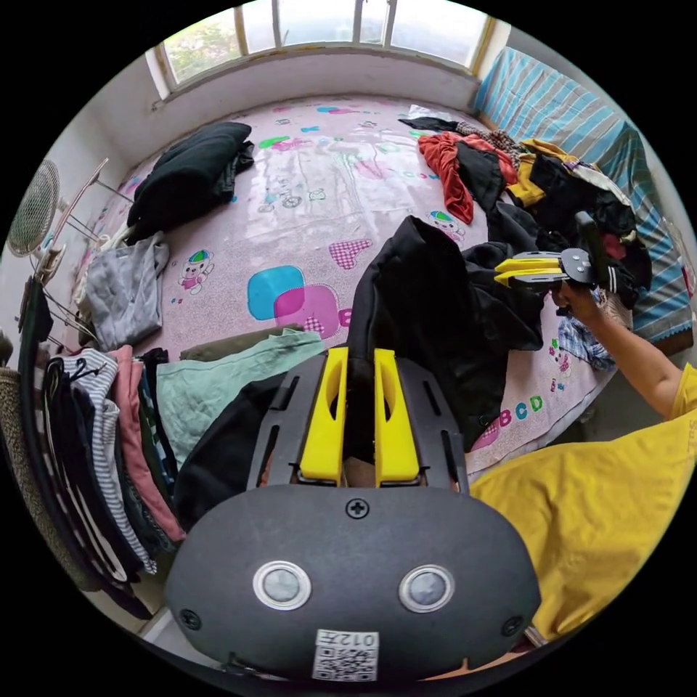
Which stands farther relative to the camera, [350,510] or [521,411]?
[521,411]

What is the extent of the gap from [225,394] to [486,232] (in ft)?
2.74

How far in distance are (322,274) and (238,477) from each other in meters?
0.43

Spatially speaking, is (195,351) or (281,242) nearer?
(195,351)

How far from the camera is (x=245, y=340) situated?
0.38m

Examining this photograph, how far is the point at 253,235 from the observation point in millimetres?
465

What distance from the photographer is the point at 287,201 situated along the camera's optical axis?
490 millimetres

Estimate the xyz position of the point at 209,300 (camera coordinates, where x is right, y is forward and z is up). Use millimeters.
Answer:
(-353, 429, 133)

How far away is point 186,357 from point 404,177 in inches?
33.09

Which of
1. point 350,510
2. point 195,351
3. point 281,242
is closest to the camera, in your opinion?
point 350,510

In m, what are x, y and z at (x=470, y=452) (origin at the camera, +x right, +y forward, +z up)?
(0.264, 0.376, -0.218)

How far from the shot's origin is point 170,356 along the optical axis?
400 millimetres

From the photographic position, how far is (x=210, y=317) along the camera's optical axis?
1.384ft

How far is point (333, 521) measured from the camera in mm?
44

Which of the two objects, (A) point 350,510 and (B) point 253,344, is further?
(B) point 253,344

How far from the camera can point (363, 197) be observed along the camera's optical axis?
0.50 meters

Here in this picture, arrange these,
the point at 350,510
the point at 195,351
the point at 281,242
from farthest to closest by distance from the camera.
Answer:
1. the point at 281,242
2. the point at 195,351
3. the point at 350,510

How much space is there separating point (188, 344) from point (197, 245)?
31.4 centimetres

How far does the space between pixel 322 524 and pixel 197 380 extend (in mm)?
397

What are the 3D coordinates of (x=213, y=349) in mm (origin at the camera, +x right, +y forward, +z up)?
(-292, 375, 10)

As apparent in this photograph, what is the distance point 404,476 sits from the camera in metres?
0.06

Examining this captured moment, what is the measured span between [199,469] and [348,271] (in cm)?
48.7

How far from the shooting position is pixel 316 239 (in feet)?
1.53
